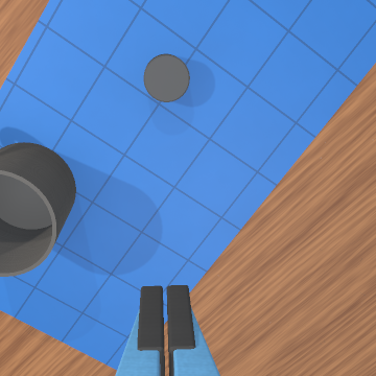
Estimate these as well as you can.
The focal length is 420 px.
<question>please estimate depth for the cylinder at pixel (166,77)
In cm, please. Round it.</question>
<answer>It's 33 cm away.</answer>
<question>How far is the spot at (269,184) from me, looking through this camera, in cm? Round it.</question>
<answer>It's roughly 39 cm from the lens.</answer>
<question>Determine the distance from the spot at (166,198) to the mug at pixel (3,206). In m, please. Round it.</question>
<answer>Somewhere around 0.15 m.</answer>
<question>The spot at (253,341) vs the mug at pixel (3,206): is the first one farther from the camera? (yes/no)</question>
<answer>yes</answer>
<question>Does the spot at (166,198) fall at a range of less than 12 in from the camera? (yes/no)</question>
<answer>no</answer>
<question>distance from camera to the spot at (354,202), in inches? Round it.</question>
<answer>It's 16 in away.</answer>
